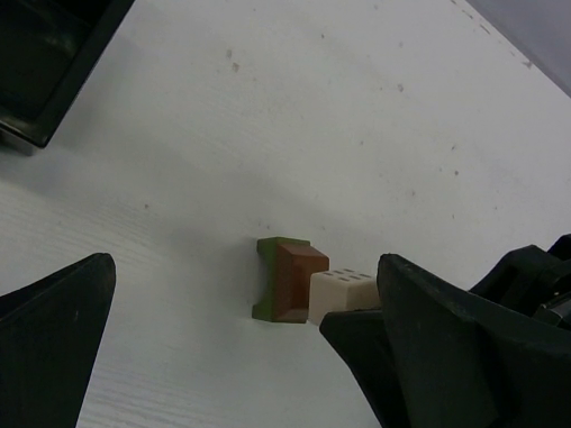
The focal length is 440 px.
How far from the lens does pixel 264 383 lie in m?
0.323

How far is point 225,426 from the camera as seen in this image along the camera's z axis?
0.304 m

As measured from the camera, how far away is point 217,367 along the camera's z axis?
0.306 meters

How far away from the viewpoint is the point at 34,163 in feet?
0.853

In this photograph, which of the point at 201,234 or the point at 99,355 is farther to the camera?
the point at 201,234

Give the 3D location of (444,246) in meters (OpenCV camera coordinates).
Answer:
(0.158, 0.032, 0.443)

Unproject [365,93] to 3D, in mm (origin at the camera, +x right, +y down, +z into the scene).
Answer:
(75, -112, 412)

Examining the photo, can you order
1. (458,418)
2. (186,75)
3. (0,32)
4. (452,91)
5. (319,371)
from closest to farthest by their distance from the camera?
(458,418) < (0,32) < (186,75) < (319,371) < (452,91)

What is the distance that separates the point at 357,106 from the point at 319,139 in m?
0.059

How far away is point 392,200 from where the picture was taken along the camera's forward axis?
41.4 cm

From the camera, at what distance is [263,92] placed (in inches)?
13.93

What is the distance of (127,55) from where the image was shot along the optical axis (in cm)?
29.9

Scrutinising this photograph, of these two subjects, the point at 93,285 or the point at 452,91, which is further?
the point at 452,91

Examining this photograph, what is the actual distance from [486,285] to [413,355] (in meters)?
0.052

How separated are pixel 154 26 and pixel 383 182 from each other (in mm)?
236

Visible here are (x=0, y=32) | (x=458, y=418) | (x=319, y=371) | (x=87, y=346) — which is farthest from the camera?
(x=319, y=371)

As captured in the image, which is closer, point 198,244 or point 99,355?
point 99,355

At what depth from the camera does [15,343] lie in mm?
90

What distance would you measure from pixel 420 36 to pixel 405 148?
0.429 ft

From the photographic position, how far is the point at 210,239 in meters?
0.314

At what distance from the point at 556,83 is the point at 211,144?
546 mm

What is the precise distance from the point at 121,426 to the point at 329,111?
289 millimetres

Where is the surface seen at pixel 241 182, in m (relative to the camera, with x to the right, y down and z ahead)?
(-0.034, -0.024, 0.333)
